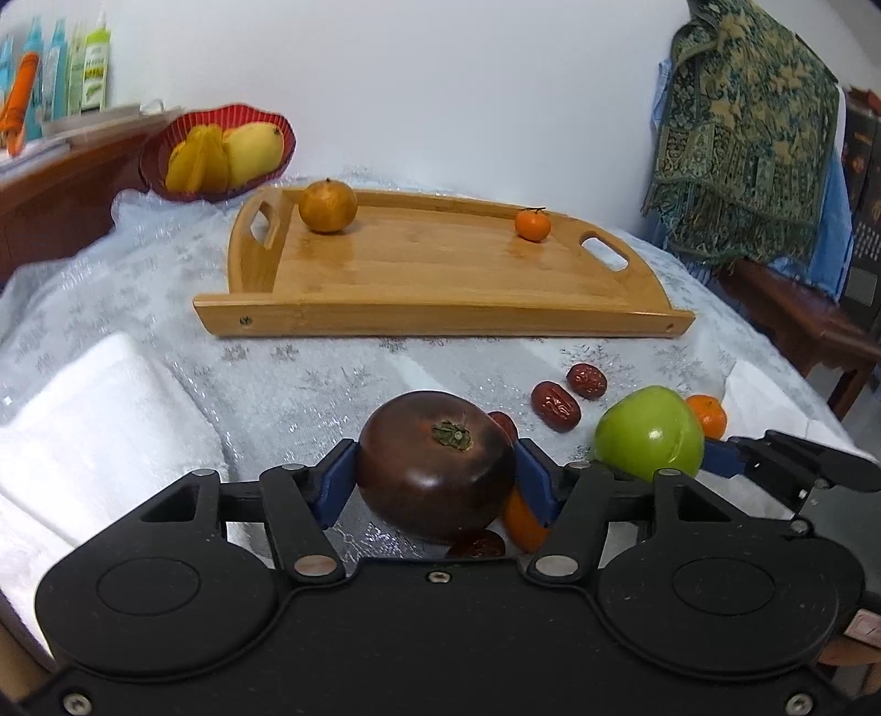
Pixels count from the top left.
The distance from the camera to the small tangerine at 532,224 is 413 mm.
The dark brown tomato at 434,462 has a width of 56 mm.
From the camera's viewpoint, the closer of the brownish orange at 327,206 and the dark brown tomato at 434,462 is the dark brown tomato.
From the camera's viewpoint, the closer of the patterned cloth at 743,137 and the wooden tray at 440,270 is the wooden tray.
